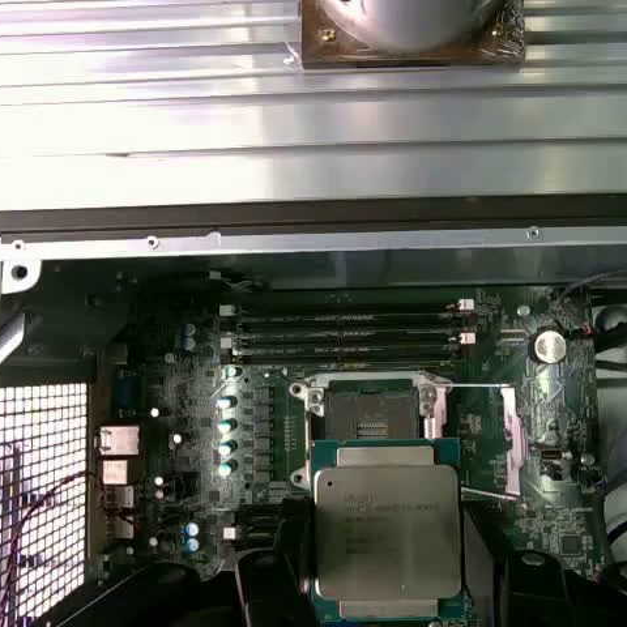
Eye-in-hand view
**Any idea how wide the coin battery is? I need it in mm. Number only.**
24

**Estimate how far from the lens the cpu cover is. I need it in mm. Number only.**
325

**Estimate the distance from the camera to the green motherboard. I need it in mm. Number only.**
329

